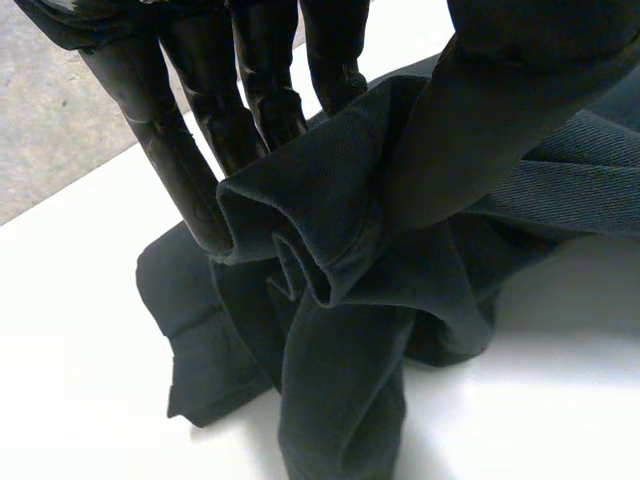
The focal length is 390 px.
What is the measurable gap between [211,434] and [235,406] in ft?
0.082

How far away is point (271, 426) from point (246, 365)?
46 millimetres

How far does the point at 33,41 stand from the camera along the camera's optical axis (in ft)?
1.731

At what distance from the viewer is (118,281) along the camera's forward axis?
1.356ft

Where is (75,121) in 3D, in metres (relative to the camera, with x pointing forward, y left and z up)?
(0.588, 0.371, 0.184)

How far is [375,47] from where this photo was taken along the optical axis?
24.96 inches

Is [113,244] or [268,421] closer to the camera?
[268,421]

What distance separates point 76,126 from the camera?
1.939 feet

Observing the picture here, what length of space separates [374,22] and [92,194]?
556 millimetres

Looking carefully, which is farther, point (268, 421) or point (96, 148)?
point (96, 148)

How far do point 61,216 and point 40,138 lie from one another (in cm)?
13.2

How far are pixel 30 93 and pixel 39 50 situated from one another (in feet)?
0.196

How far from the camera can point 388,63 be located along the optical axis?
590 mm

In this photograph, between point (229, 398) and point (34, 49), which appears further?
point (34, 49)

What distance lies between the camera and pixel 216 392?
28.3 cm

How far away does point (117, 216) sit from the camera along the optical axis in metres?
0.498

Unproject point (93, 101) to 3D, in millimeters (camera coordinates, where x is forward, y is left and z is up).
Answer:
(590, 345, 215)

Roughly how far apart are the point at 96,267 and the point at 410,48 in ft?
1.732

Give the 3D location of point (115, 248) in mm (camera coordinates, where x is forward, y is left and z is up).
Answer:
(453, 238, -6)

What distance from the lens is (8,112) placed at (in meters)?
0.542

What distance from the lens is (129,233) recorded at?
1.526 feet
